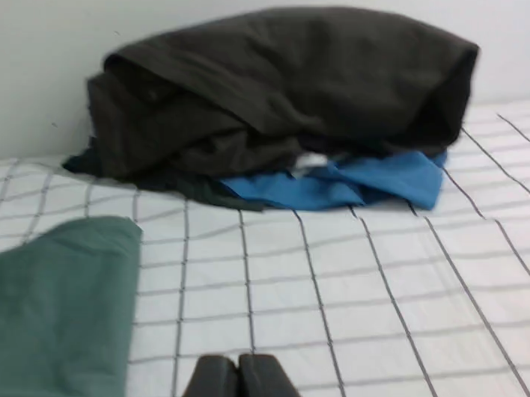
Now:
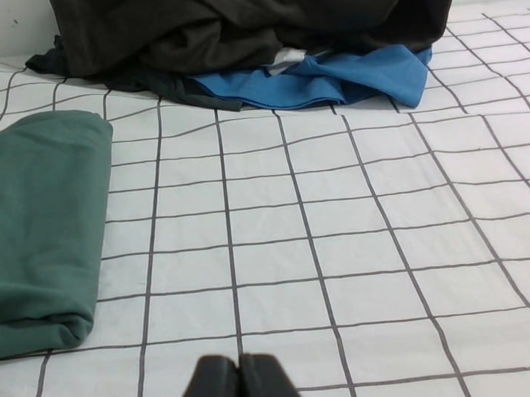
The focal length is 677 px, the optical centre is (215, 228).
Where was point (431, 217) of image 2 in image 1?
[448, 322]
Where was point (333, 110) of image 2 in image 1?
[352, 212]
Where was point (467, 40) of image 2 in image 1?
[483, 142]
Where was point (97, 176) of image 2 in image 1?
[127, 281]
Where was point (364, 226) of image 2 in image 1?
[383, 331]
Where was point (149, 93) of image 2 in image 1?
[177, 193]
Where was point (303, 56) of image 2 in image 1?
[324, 161]
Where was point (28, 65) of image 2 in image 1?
[63, 166]
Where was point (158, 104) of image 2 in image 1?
[185, 204]
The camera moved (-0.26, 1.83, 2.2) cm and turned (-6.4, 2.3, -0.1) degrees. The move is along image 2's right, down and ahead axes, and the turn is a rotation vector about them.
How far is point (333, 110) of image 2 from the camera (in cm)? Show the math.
Match in image 1: (352, 212)
Lens distortion: small
Without the rotation = (352, 212) rotated by (6.4, -2.3, 0.1) degrees = (325, 136)
Parallax in y = 136 - 110 = 26 px
Pixels from centre = 136 - 228 = -92 px
Depth = (focal length * move down - pixels from centre * move ahead) / parallax = (677 * 1.83 - (-92) * 2.2) / 26 = (1238.91 - (-202.4)) / 26 = 1441.31 / 26 = 55.4 cm
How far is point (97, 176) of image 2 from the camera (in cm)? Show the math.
Match in image 1: (127, 281)
Lens distortion: small
Without the rotation = (127, 281) rotated by (6.4, -2.3, 0.1) degrees = (99, 205)
Parallax in y = 205 - 176 = 29 px
Pixels from centre = 205 - 228 = -23 px
Depth = (focal length * move down - pixels from centre * move ahead) / parallax = (677 * 1.83 - (-23) * 2.2) / 29 = (1238.91 - (-50.6)) / 29 = 1289.51 / 29 = 44.5 cm
